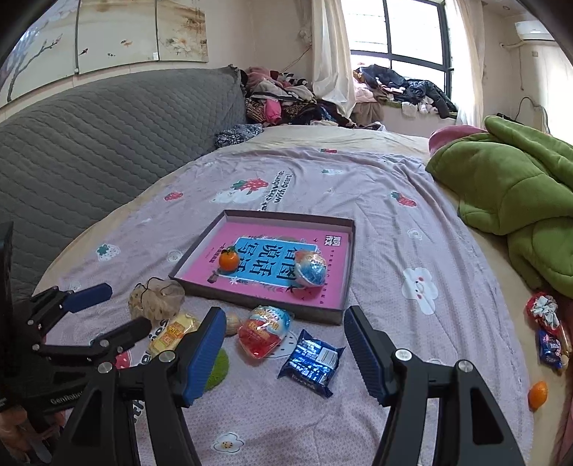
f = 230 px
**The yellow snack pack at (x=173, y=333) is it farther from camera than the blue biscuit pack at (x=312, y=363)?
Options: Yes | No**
Yes

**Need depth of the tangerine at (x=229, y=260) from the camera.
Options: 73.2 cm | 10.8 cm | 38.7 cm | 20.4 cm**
38.7 cm

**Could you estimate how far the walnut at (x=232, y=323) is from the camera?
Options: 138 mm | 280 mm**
280 mm

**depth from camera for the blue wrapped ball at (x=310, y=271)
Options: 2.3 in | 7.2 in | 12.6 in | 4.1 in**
12.6 in

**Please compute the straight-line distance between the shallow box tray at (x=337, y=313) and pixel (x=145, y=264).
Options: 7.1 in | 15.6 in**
15.6 in

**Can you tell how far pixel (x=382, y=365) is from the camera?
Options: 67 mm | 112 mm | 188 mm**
67 mm

